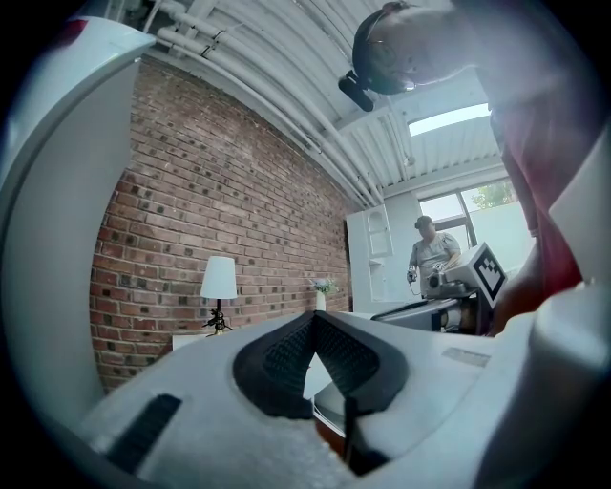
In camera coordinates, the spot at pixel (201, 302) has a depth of 2.0 ft.
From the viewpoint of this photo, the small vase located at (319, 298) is 3.6 ft away.
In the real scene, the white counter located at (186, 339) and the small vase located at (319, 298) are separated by 3.0 ft, point to point.
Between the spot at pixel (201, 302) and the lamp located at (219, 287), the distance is 0.7 ft.
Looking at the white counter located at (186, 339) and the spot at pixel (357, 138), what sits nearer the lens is the white counter located at (186, 339).
